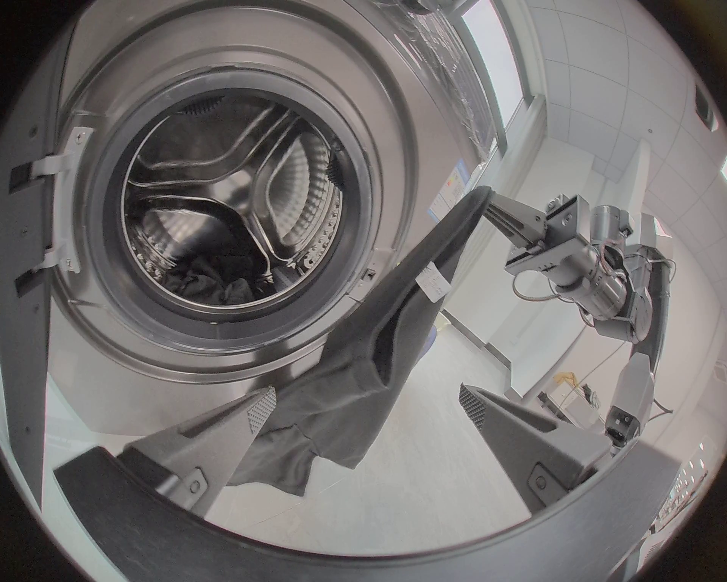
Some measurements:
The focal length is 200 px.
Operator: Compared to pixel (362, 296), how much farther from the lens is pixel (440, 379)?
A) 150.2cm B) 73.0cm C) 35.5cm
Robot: B
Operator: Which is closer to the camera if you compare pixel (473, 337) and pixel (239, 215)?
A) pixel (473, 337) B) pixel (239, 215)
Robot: B
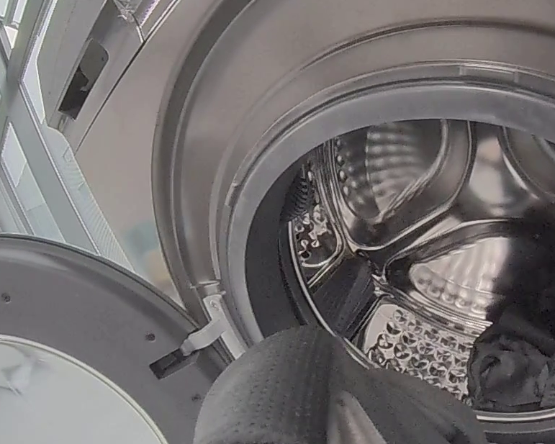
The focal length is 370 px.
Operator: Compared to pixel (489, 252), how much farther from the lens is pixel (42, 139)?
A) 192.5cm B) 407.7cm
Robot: A
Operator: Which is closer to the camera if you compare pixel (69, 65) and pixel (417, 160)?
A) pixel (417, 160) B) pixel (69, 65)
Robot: B
